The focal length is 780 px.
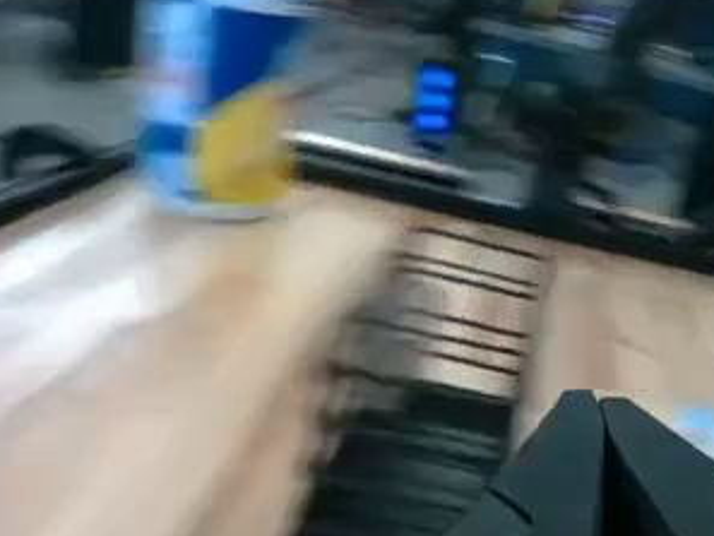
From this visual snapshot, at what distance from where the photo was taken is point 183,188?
0.65m

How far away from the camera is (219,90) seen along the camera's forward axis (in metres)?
0.62

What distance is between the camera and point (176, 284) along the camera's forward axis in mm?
539

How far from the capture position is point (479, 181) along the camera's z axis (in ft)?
2.56

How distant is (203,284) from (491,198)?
0.32 m

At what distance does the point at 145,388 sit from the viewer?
0.43 metres

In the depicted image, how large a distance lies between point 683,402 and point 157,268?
0.36 meters

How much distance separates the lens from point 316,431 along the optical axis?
0.41 meters

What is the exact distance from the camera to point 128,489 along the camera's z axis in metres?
0.36

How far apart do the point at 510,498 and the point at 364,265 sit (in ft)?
1.79

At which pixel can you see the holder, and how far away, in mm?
(436, 405), 435 mm

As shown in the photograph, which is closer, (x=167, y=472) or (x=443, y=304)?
(x=167, y=472)

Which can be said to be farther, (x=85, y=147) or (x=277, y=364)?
(x=85, y=147)

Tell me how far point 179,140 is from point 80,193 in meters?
0.09

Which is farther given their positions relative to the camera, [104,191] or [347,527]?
[104,191]

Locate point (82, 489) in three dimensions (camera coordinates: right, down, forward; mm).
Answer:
(-112, 93, 355)

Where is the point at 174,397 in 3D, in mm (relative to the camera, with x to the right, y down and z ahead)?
(-90, 66, 421)

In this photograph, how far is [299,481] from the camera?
0.37m
